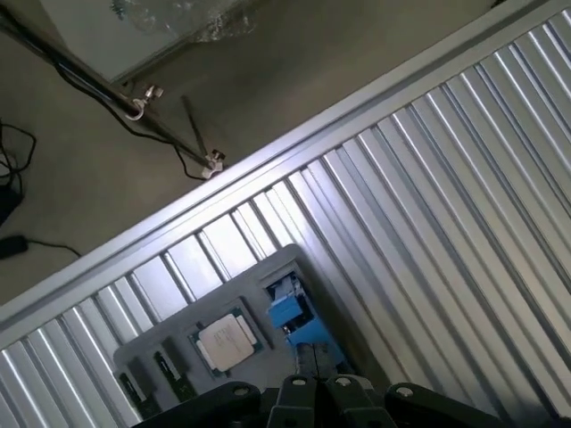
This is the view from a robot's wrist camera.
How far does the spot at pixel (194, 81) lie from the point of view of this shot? ~122.3cm.
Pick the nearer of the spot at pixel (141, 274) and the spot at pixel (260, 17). The spot at pixel (141, 274).
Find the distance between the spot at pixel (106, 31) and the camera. ~109.3cm.
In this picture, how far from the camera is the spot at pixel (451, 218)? ~33.5cm.
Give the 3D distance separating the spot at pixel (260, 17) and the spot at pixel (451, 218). ~117.4cm.
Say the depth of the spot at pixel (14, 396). ~33.4cm.
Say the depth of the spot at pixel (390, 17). ~122.6cm.
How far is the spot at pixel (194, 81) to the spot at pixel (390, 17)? ~72.7cm.
